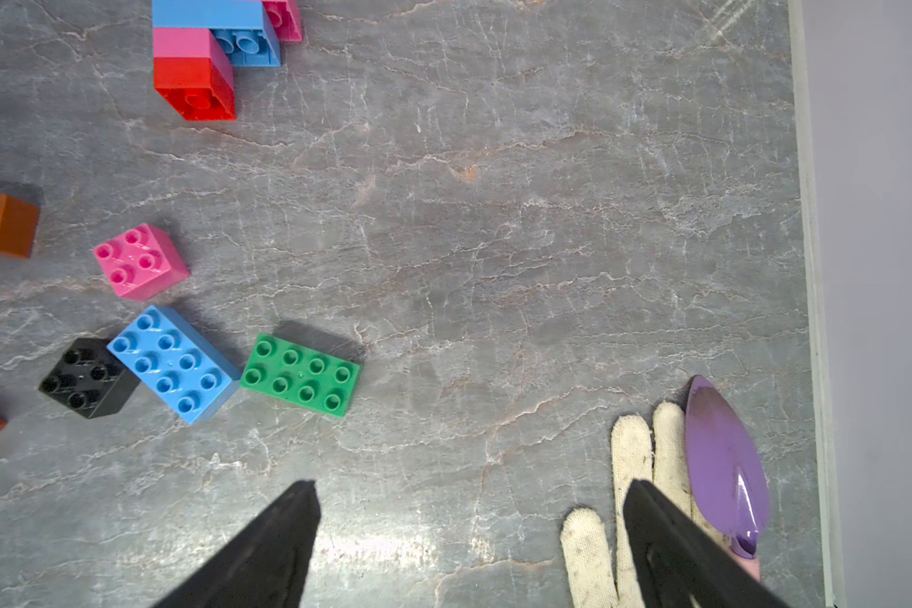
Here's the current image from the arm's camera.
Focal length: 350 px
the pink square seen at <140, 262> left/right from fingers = left by 19.4 centimetres
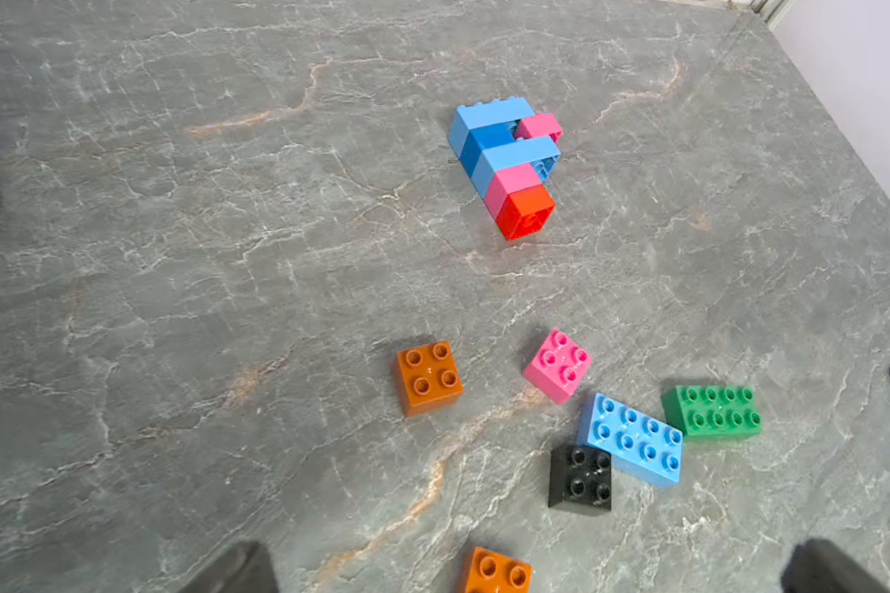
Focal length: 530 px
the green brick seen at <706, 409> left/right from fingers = right by 12.7 centimetres
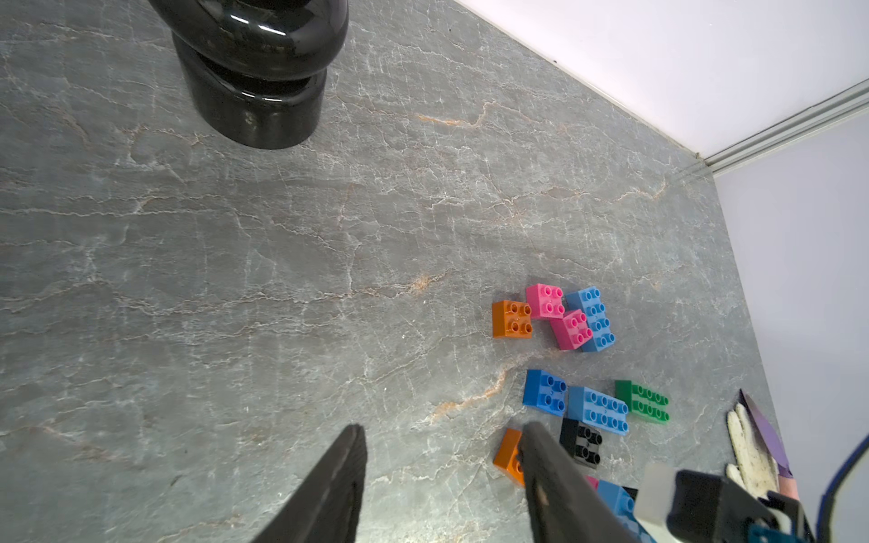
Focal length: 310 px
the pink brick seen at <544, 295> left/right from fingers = right by 10.9 centimetres
